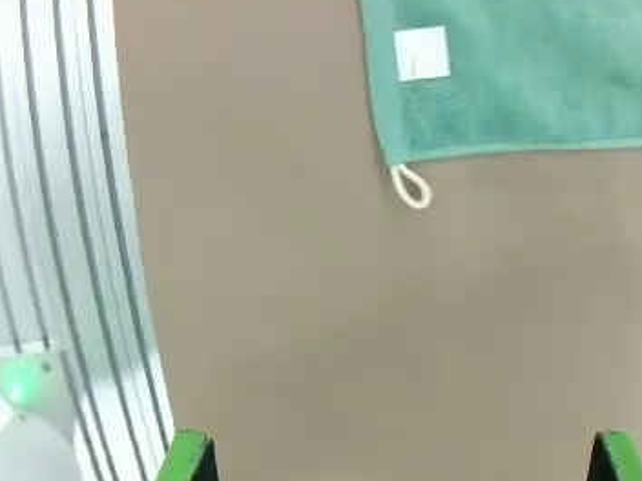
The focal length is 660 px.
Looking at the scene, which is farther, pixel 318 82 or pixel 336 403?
pixel 336 403

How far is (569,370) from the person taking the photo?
474 millimetres

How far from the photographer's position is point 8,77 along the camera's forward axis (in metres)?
0.512

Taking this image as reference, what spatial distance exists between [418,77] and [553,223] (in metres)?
0.140

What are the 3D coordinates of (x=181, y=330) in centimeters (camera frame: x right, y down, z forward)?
(-9.4, 6.0, 43.5)

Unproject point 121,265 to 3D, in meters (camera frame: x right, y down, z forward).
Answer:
(-0.175, 0.020, 0.561)

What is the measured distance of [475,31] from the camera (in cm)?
40.5

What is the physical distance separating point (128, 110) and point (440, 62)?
0.198 metres

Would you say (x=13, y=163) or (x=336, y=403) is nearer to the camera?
(x=336, y=403)

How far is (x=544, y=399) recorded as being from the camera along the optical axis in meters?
0.477

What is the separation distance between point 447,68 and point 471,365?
0.691ft

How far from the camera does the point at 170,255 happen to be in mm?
422

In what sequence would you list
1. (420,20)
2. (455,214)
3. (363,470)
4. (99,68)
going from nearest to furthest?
(420,20) < (455,214) < (363,470) < (99,68)

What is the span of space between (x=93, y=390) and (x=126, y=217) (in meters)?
0.171

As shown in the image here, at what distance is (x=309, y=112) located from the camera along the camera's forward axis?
1.342 feet

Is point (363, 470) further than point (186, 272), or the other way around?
point (363, 470)

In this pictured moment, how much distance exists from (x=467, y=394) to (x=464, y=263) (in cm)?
10.2

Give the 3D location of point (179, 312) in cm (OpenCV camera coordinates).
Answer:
(-9.4, 4.7, 43.2)

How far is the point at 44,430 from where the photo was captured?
1.857 feet

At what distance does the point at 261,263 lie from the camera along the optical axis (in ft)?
1.409

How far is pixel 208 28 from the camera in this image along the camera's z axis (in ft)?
1.282

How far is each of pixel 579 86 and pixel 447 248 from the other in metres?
0.145

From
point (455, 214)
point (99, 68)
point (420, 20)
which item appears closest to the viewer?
point (420, 20)
